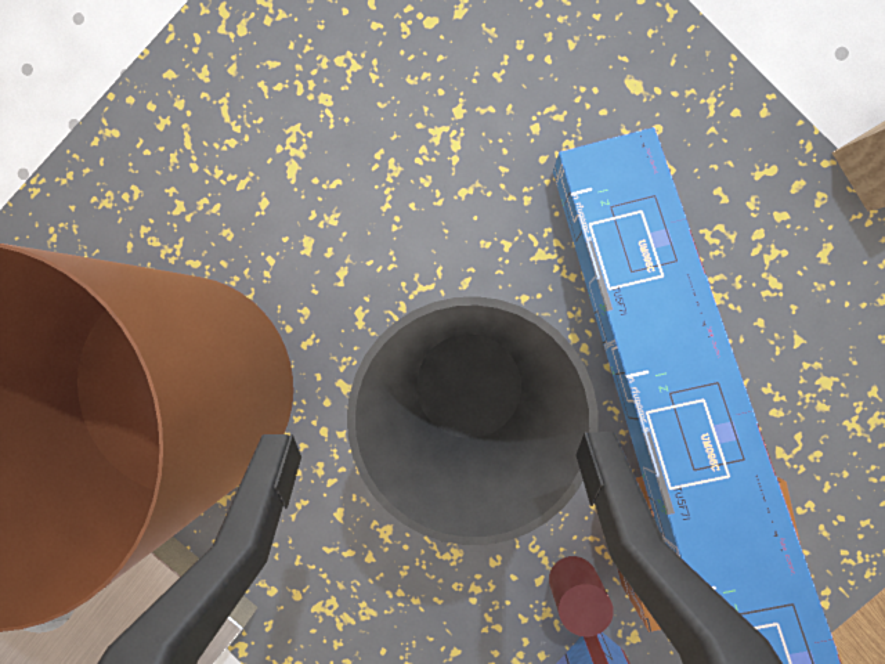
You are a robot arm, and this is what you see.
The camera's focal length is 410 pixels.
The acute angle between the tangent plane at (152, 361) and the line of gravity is 1°.
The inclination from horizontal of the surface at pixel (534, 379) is 80°.
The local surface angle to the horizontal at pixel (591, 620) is 0°.
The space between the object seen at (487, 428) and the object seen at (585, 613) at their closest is 7.1 centimeters.
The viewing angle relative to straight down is 4°.
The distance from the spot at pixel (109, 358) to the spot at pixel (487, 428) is 21.4 centimeters.
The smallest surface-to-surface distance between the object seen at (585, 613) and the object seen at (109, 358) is 16.4 centimeters.
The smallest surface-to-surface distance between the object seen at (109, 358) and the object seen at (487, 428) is 5.2 centimeters.
